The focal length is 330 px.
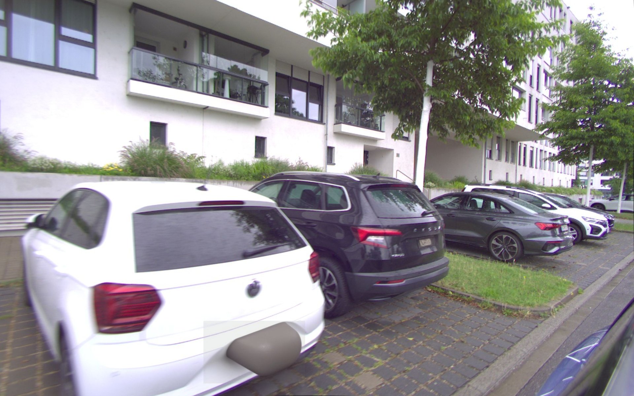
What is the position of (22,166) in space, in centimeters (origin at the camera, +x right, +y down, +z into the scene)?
(-662, -60, 749)

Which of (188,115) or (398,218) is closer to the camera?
(398,218)

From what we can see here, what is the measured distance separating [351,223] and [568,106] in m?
19.4

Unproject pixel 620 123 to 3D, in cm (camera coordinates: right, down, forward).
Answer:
(1324, -291, 1410)

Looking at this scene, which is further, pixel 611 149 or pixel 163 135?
pixel 611 149

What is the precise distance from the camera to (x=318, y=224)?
3.85 metres

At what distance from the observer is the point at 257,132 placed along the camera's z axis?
1351 cm

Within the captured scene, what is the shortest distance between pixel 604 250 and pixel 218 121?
12.7 metres

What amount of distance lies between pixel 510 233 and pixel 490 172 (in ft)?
85.0

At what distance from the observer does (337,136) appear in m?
16.5

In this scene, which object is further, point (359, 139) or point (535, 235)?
point (359, 139)

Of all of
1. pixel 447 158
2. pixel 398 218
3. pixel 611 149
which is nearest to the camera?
pixel 398 218

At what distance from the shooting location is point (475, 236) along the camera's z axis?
7583 mm

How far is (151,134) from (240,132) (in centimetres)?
325

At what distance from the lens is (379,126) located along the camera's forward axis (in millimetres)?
18061

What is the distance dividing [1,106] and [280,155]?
8842mm

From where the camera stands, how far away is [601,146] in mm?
14945

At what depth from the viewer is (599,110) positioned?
15.4 metres

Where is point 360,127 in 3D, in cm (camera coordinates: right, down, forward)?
(244, -328, 1672)

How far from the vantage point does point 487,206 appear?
27.1ft

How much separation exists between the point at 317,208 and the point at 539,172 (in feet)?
145

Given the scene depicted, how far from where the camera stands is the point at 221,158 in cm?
1126

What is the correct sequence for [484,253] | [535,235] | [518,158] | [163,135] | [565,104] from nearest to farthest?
[535,235] → [484,253] → [163,135] → [565,104] → [518,158]
